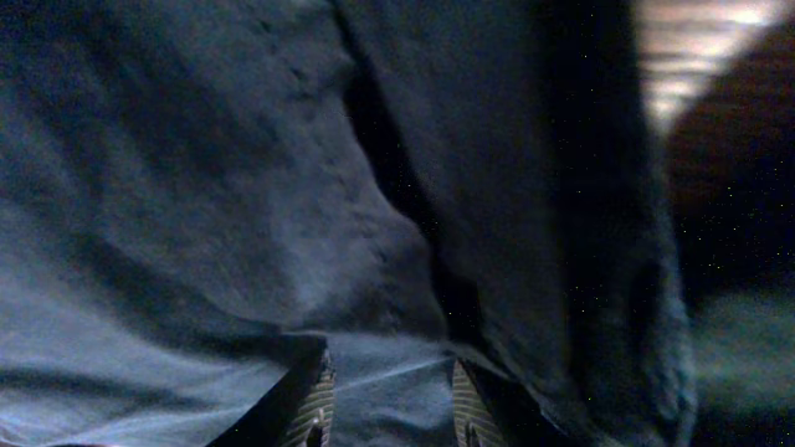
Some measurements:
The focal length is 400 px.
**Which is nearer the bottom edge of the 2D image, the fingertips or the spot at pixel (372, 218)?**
the fingertips

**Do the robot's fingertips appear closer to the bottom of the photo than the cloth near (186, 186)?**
yes

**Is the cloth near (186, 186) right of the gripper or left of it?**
left

